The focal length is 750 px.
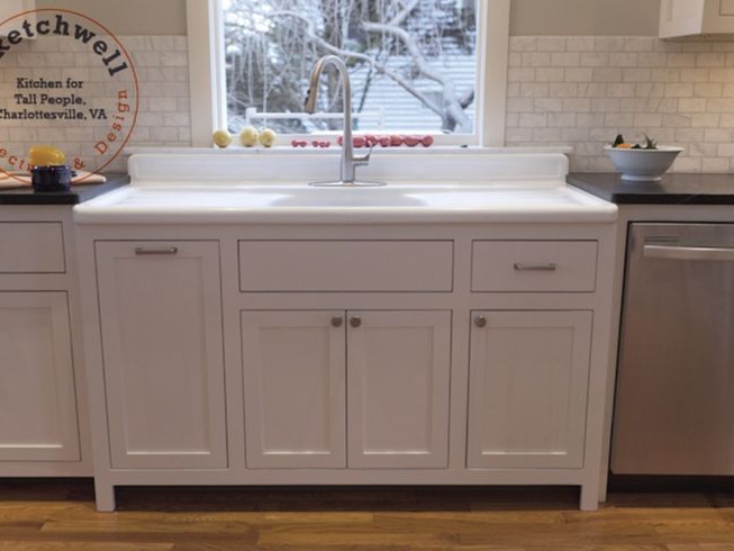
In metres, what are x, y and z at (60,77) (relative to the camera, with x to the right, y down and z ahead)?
(-1.07, -0.69, 2.62)

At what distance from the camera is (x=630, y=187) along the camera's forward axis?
221 cm

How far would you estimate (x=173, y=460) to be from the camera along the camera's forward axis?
7.18 feet

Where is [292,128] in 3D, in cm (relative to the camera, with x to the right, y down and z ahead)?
(-28, -55, 279)

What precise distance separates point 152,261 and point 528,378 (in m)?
1.10

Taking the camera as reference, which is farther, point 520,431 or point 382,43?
point 382,43

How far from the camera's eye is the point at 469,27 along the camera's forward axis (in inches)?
106

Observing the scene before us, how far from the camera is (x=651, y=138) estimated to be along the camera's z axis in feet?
8.78

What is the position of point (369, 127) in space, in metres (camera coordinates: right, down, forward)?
(0.01, -0.55, 2.78)

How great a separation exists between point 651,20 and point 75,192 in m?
1.98

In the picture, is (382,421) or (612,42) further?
(612,42)

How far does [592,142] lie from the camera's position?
8.80 feet

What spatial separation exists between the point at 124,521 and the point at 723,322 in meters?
1.82

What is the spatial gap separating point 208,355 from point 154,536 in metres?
0.54

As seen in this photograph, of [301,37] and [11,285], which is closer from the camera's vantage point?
[11,285]

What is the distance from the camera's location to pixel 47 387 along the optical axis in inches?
86.0

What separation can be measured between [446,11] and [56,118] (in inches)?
56.7

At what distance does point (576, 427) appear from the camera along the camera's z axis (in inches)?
85.3

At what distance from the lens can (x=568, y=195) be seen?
7.86ft

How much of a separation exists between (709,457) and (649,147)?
96 centimetres

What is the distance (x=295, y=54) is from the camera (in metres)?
2.72
